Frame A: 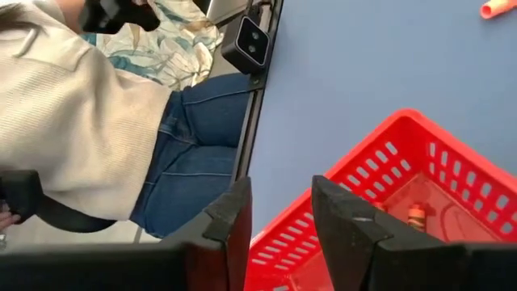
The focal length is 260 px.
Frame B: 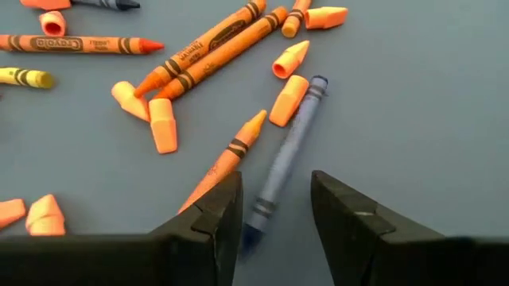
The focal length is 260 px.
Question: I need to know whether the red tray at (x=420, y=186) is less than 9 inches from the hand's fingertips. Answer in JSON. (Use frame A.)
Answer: {"value": true}

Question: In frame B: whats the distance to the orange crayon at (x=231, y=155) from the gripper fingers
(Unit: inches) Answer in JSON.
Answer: {"value_in": 0.9}

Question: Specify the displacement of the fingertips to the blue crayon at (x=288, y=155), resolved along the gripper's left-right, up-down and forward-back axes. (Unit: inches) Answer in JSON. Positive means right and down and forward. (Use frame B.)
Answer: {"right_in": 0.2, "down_in": -0.4, "forward_in": 0.4}

